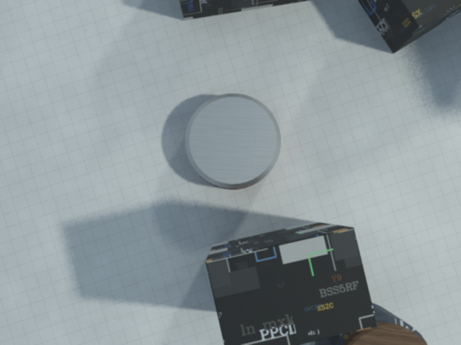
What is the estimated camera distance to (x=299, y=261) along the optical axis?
0.367 m

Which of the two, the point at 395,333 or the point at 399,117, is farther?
the point at 399,117

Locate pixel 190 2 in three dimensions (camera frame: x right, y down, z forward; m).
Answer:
(-0.035, -0.149, 0.505)

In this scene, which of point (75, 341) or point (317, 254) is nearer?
point (317, 254)

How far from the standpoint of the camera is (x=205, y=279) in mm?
534

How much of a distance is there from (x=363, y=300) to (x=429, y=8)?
0.826ft

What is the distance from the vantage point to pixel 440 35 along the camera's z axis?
54.9cm

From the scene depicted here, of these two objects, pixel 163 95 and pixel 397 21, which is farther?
pixel 163 95

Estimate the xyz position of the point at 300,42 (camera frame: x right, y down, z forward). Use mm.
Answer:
(66, -124, 549)

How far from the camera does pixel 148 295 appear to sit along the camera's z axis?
1.750ft

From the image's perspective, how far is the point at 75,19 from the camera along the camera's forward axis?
550 millimetres

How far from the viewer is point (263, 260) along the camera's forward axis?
0.367 meters

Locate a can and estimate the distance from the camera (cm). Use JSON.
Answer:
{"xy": [233, 141], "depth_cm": 50.7}

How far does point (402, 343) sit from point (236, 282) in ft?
0.495

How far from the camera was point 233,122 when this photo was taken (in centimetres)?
50.8

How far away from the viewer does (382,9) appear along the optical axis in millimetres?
514

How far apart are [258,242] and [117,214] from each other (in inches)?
6.60

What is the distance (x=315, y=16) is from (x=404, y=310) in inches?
11.34
